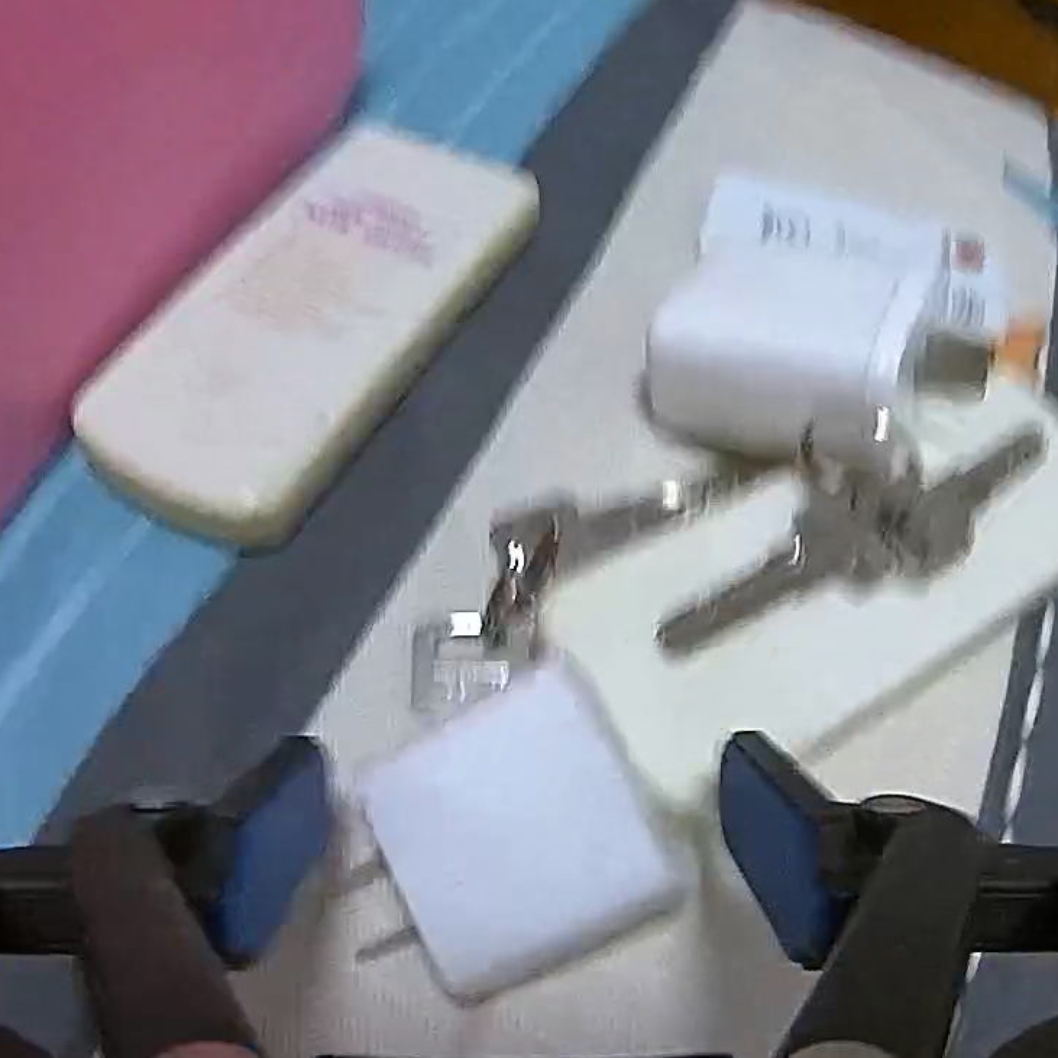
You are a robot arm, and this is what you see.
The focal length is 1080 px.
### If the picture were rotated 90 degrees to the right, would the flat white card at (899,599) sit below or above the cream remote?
Below.

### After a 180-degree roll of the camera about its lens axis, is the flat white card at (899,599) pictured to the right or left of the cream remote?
Left.

